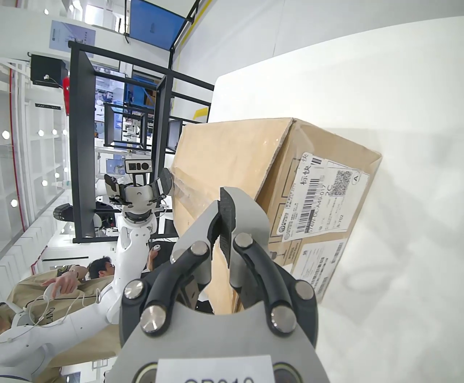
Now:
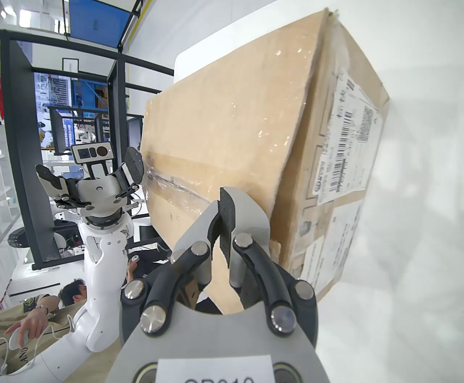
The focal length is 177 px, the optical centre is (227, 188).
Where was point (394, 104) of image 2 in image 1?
[385, 159]
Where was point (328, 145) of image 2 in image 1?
[292, 202]
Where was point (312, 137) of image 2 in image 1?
[277, 198]
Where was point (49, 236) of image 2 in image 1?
[90, 216]
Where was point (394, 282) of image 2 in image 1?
[365, 318]
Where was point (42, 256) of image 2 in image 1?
[83, 233]
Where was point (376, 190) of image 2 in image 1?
[361, 233]
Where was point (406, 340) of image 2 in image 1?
[367, 372]
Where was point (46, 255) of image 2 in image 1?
[86, 232]
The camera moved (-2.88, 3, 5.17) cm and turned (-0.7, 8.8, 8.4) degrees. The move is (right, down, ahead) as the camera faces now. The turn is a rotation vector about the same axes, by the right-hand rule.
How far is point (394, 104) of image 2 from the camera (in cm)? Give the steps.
Same point in image 1: (385, 159)
Lens distortion: too large to triangulate
Depth by eye: about 17.4 cm
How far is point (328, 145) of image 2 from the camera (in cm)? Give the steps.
Same point in image 1: (292, 202)
Lens distortion: small
With the camera's turn undone = (292, 202) rotated by (0.7, -8.8, -8.4) degrees = (264, 192)
Shift in x = 264 - 328 = -64 px
Pixels from centre = 264 - 227 = 37 px
Depth = (focal length * move right - pixels from centre * move ahead) / shift = (177 * (-2.88) - 37 * 5.17) / (-64) = (-509.76 - 191.29) / (-64) = -701.05 / (-64) = 11.0 cm
